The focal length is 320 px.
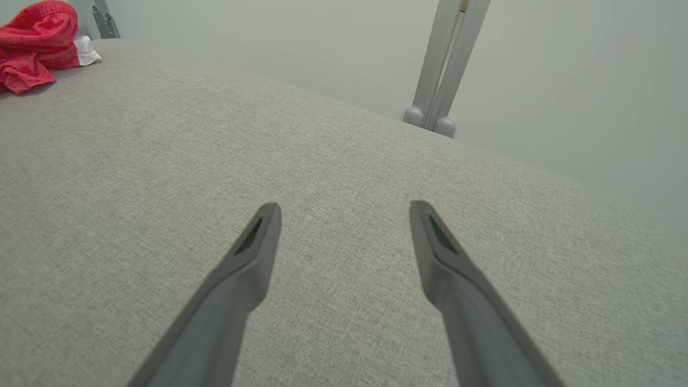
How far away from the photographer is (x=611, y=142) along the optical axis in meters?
0.532

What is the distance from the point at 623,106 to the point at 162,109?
64.8 centimetres

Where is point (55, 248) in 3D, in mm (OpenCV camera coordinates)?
(-200, 38, 210)

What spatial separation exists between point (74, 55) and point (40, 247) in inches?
12.39

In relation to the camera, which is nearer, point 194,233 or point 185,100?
point 194,233

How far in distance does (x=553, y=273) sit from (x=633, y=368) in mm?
69

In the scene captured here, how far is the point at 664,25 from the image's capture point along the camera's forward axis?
415 mm

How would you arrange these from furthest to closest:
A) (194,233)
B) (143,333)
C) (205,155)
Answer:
(205,155) → (194,233) → (143,333)

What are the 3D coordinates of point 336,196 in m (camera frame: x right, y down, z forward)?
(-0.006, 0.003, 0.267)

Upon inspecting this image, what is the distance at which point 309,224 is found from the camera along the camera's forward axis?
0.243 meters

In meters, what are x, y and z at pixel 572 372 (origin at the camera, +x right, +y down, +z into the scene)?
(0.134, 0.105, 0.190)

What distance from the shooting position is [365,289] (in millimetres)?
211

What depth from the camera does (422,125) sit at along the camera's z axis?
680 mm

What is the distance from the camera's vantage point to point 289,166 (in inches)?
11.34

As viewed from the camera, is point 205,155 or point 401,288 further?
point 205,155

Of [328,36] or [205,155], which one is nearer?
[205,155]

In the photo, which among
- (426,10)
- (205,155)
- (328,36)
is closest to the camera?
(205,155)

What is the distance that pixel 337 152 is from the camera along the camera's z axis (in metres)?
0.312

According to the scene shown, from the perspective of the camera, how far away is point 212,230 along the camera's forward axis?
0.230 meters

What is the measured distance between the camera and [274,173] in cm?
27.8

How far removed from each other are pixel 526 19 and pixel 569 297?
44.4 cm

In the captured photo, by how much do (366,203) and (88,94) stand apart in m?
0.343

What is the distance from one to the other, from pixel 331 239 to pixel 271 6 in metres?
0.629
